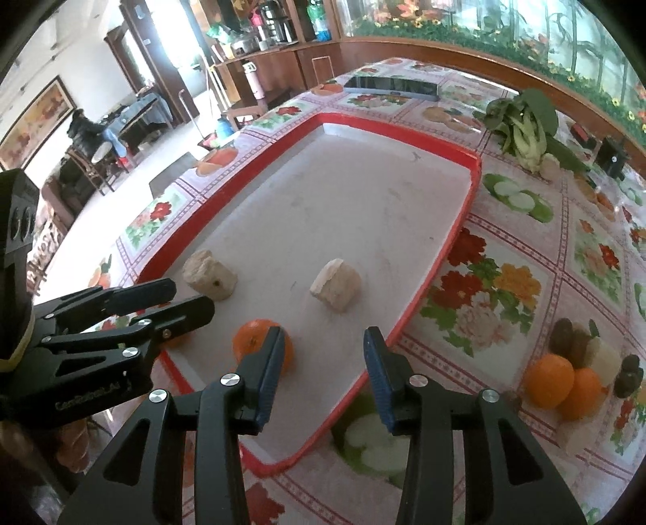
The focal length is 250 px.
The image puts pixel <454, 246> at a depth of 172 mm.
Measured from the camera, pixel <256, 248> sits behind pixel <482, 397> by 145 mm.
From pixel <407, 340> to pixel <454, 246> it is 83 mm.
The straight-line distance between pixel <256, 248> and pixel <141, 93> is 4100 mm.
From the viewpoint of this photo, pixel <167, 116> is 2627 mm away.
